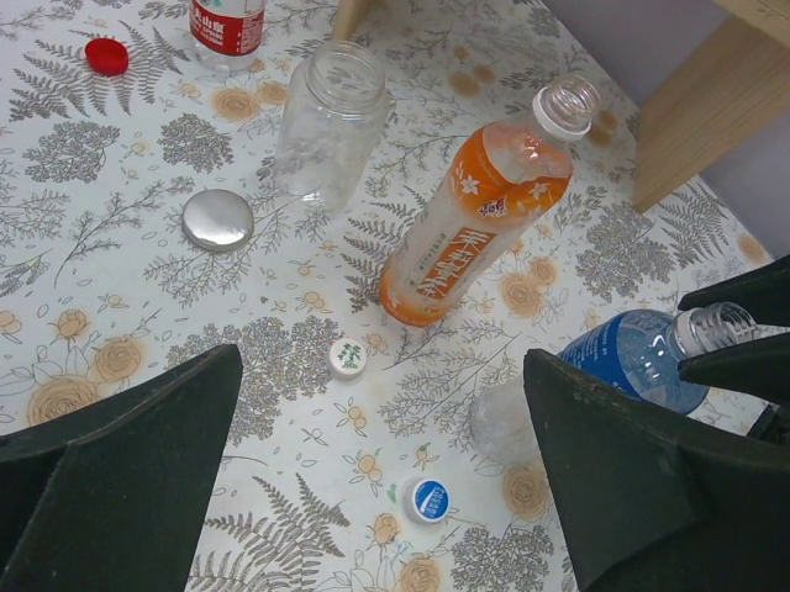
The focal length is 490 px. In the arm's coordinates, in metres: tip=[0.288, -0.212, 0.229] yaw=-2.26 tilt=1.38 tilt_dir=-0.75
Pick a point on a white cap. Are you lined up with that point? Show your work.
White cap: at (347, 357)
Where the gripper would land if lowered vertically: (282, 466)
Error right in the picture ≈ 0.037 m
Error up in the picture ≈ 0.079 m
Picture right, in the arm's axes = (cos(yaw), sin(yaw)) = (cos(-2.26), sin(-2.26)) = (-0.636, -0.772)
Picture up, in the arm's axes = (-sin(yaw), cos(yaw)) = (0.772, -0.636)
Move = error right × picture right + error up × picture up = 0.037 × (-0.636, -0.772) + 0.079 × (0.772, -0.636) = (0.037, -0.079) m
New position = tip + move = (0.288, -0.212) + (0.037, -0.079) = (0.325, -0.291) m
Length of the move = √(0.037² + (-0.079)²) = 0.087 m
Lined up (within 0.02 m)? 0.087 ≥ 0.02, so no
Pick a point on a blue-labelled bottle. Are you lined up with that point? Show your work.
Blue-labelled bottle: at (635, 352)
Where the gripper would land if lowered vertically: (282, 466)
Error right in the picture ≈ 0.146 m
Error up in the picture ≈ 0.037 m
Picture right, in the arm's axes = (cos(yaw), sin(yaw)) = (cos(-2.26), sin(-2.26)) = (-0.636, -0.772)
Picture up, in the arm's axes = (-sin(yaw), cos(yaw)) = (0.772, -0.636)
Move = error right × picture right + error up × picture up = 0.146 × (-0.636, -0.772) + 0.037 × (0.772, -0.636) = (-0.064, -0.136) m
New position = tip + move = (0.288, -0.212) + (-0.064, -0.136) = (0.224, -0.348) m
Length of the move = √((-0.064)² + (-0.136)²) = 0.150 m
Lined up (within 0.02 m)? 0.150 ≥ 0.02, so no
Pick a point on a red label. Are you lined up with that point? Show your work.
Red label: at (231, 36)
Where the gripper would land if lowered vertically: (282, 466)
Error right in the picture ≈ -0.089 m
Error up in the picture ≈ 0.340 m
Picture right, in the arm's axes = (cos(yaw), sin(yaw)) = (cos(-2.26), sin(-2.26)) = (-0.636, -0.772)
Picture up, in the arm's axes = (-sin(yaw), cos(yaw)) = (0.772, -0.636)
Move = error right × picture right + error up × picture up = -0.089 × (-0.636, -0.772) + 0.340 × (0.772, -0.636) = (0.319, -0.148) m
New position = tip + move = (0.288, -0.212) + (0.319, -0.148) = (0.607, -0.360) m
Length of the move = √(0.319² + (-0.148)²) = 0.352 m
Lined up (within 0.02 m)? 0.352 ≥ 0.02, so no
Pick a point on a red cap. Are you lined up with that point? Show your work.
Red cap: at (105, 54)
Where the gripper would land if lowered vertically: (282, 466)
Error right in the picture ≈ -0.187 m
Error up in the picture ≈ 0.317 m
Picture right, in the arm's axes = (cos(yaw), sin(yaw)) = (cos(-2.26), sin(-2.26)) = (-0.636, -0.772)
Picture up, in the arm's axes = (-sin(yaw), cos(yaw)) = (0.772, -0.636)
Move = error right × picture right + error up × picture up = -0.187 × (-0.636, -0.772) + 0.317 × (0.772, -0.636) = (0.364, -0.057) m
New position = tip + move = (0.288, -0.212) + (0.364, -0.057) = (0.652, -0.269) m
Length of the move = √(0.364² + (-0.057)²) = 0.368 m
Lined up (within 0.02 m)? 0.368 ≥ 0.02, so no
